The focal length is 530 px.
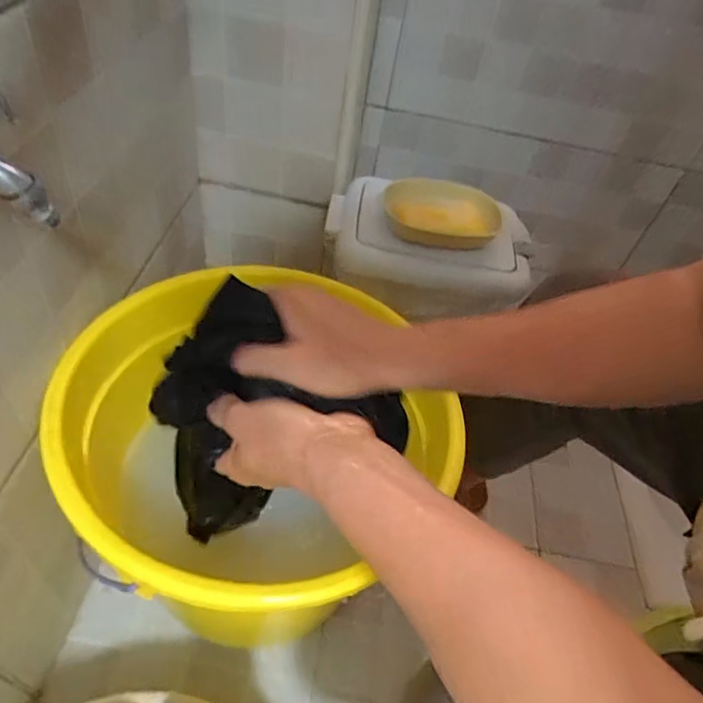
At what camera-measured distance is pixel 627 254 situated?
1.11 meters

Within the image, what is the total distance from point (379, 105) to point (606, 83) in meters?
0.40

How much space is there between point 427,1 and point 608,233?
57.0 centimetres

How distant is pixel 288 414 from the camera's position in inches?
12.20

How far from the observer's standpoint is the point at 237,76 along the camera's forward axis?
0.65 m

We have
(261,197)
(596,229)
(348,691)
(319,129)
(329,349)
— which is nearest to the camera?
(329,349)

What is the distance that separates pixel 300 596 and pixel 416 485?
6.06 inches

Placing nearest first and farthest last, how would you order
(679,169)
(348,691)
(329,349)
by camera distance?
(329,349), (348,691), (679,169)

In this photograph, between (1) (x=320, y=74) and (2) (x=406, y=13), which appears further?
(2) (x=406, y=13)

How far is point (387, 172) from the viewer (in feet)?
3.55

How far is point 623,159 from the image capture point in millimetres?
1002

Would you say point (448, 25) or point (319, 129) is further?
point (448, 25)

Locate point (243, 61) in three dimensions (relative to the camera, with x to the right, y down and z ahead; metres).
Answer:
(-0.129, -0.346, 0.635)

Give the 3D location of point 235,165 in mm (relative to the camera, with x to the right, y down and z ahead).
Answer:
(-164, -262, 749)

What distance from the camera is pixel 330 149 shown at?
0.72 meters

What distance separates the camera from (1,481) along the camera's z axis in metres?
0.42

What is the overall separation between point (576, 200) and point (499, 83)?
0.28 meters

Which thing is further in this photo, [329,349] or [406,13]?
[406,13]

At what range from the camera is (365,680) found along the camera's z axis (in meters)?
0.64

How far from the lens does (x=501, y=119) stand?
1.00 m

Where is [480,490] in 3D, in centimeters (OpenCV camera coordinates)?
(18.6, 20.0, 76.5)

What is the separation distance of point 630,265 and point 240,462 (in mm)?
1054

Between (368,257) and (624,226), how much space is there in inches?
27.82
